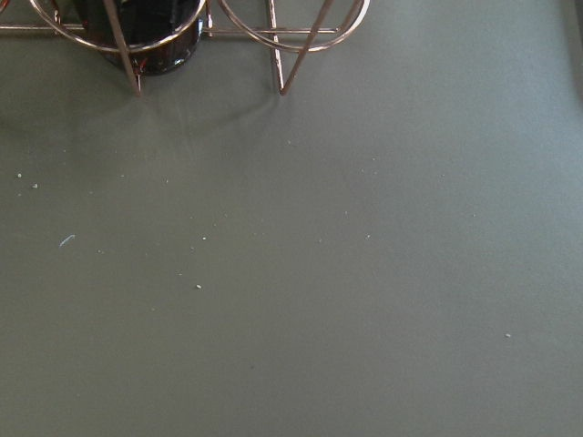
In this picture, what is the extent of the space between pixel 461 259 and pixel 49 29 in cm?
30.3

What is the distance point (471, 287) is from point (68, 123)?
282 mm

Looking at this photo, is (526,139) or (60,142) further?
(526,139)

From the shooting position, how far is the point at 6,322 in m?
0.231

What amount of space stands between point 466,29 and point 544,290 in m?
0.204

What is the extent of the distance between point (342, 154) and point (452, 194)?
8.6 cm

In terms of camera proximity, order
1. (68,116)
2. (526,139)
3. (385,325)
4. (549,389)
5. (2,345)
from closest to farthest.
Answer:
(2,345), (68,116), (385,325), (549,389), (526,139)

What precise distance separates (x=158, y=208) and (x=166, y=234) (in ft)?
0.053

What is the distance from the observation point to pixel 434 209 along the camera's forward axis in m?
0.297

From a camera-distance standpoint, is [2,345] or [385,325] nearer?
[2,345]

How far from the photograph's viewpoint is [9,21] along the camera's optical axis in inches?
9.85

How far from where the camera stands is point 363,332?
10.84 inches

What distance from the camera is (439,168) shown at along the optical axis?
0.302m

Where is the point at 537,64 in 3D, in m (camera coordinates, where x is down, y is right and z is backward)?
(-0.124, 0.195, -0.334)

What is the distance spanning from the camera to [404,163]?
0.297 metres

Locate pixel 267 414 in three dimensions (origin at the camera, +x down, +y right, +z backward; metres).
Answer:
(0.117, -0.015, -0.256)

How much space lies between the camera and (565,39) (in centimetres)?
34.4

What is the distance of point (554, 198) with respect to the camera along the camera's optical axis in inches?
12.64

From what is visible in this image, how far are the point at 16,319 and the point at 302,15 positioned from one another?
0.260 meters

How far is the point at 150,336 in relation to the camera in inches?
9.72

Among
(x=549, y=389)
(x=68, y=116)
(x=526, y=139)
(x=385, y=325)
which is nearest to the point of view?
(x=68, y=116)

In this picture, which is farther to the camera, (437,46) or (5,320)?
(437,46)

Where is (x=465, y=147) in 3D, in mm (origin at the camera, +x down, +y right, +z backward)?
(-53, 127, -309)
